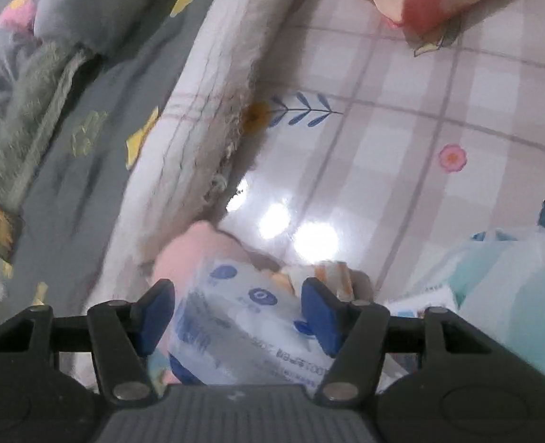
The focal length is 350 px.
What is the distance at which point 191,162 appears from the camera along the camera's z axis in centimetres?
28.7

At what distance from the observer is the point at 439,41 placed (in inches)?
9.91

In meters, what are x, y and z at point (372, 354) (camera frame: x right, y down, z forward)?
(0.023, 0.030, 0.073)

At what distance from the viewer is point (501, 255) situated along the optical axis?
151mm

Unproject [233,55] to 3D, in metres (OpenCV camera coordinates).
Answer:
(-0.032, -0.145, 0.286)

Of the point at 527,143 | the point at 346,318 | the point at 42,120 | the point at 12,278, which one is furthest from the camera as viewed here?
the point at 42,120

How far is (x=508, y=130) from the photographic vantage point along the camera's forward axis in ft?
0.685

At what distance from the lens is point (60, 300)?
30.4 cm

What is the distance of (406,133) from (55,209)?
1.380ft

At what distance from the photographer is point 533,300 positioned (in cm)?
11.0

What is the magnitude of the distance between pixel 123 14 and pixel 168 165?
0.328 metres

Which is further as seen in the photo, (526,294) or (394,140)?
(394,140)

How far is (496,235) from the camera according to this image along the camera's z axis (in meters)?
0.196

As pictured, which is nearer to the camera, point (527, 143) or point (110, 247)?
point (527, 143)

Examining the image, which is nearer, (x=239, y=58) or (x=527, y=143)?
(x=527, y=143)

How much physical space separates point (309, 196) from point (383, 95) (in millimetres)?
104

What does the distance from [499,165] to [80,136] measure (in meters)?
0.489

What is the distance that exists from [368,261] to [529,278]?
130mm

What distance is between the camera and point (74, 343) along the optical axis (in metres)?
0.076

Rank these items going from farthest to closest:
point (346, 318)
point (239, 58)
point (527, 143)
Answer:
point (239, 58) > point (527, 143) > point (346, 318)

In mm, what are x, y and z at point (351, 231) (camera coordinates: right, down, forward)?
(57, 7, 254)

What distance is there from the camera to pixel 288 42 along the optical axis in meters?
0.325

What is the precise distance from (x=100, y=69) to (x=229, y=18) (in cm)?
32.4
